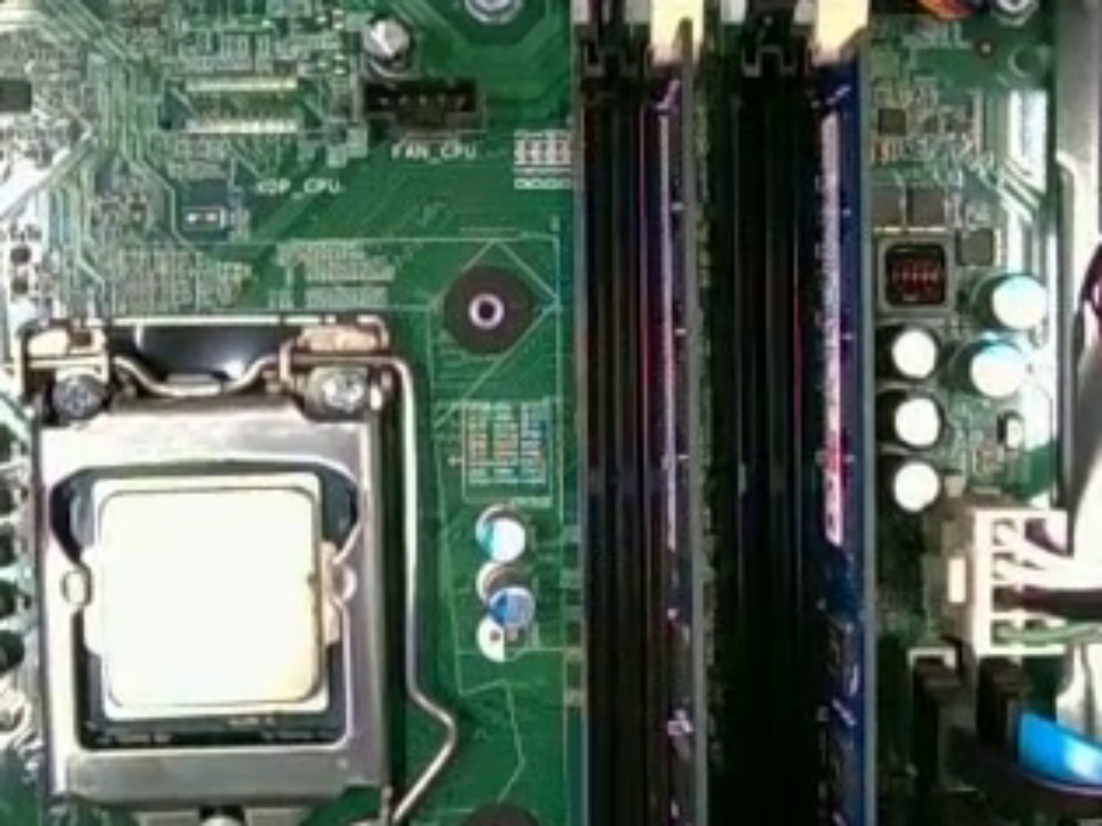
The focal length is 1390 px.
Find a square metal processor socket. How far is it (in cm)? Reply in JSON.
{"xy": [211, 614], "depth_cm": 18.7}
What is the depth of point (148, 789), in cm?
18.9
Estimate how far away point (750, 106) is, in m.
0.185
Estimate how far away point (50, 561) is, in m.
0.185
